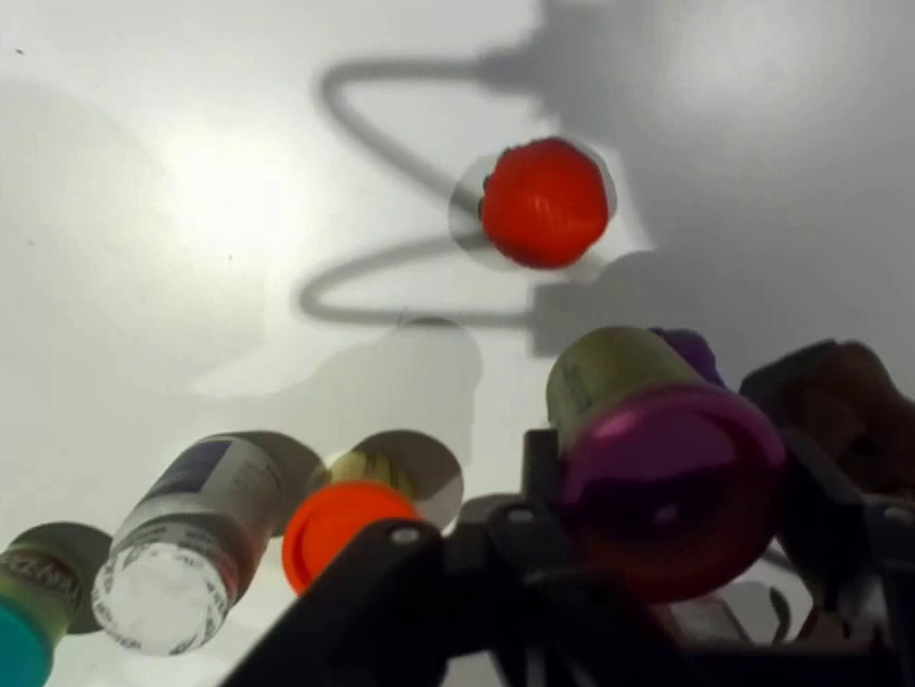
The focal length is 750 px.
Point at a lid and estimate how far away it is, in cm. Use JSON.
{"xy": [675, 491], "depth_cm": 14.9}
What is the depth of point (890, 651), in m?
0.089
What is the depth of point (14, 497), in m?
0.298
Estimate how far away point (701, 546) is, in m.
0.150
